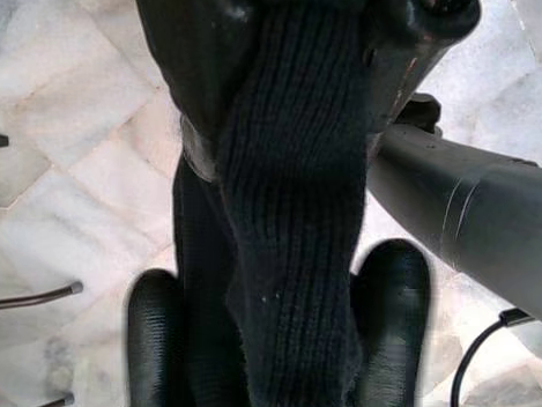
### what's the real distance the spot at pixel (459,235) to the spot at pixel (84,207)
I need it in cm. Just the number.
80.4

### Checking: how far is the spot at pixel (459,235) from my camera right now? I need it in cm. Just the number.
27.4

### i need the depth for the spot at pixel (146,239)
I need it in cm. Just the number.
94.6

